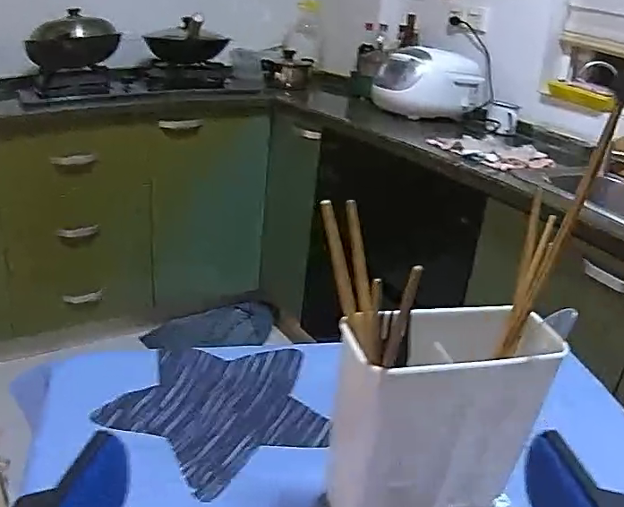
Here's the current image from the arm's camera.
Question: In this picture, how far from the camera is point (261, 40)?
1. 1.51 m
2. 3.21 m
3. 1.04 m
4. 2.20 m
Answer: 4

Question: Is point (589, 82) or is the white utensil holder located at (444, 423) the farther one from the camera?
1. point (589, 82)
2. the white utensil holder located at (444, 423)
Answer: 1

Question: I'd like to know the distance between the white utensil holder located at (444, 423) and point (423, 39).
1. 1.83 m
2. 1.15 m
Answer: 1

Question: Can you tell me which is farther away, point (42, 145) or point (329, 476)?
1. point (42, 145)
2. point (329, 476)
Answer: 1

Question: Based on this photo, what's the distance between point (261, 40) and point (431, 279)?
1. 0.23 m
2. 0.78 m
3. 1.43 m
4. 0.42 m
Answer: 3

